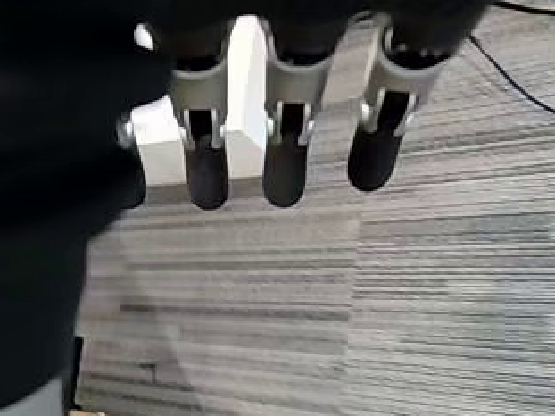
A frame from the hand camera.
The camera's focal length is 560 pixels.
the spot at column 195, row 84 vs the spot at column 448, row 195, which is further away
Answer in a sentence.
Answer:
Between the spot at column 195, row 84 and the spot at column 448, row 195, the more distant from the lens is the spot at column 448, row 195.
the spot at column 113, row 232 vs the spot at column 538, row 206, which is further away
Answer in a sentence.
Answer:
Between the spot at column 113, row 232 and the spot at column 538, row 206, the more distant from the lens is the spot at column 113, row 232.
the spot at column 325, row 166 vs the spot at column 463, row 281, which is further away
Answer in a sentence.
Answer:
Between the spot at column 325, row 166 and the spot at column 463, row 281, the more distant from the lens is the spot at column 325, row 166.
